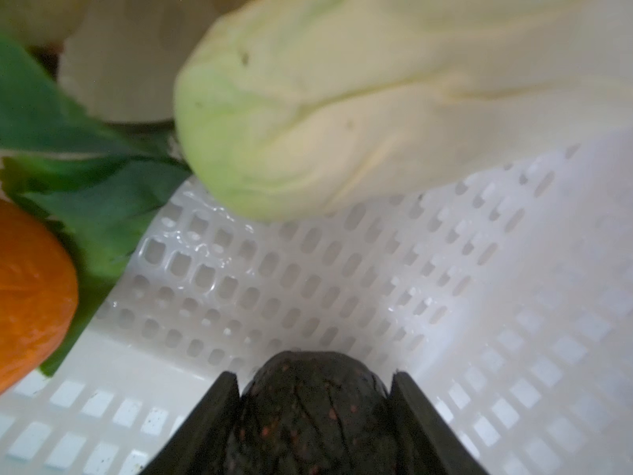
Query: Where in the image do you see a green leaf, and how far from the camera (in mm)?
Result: x=100, y=197, 67 mm
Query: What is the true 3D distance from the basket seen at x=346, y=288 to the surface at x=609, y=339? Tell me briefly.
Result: I'd say 86 mm.
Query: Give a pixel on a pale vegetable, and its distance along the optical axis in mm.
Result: x=306, y=123, 49 mm
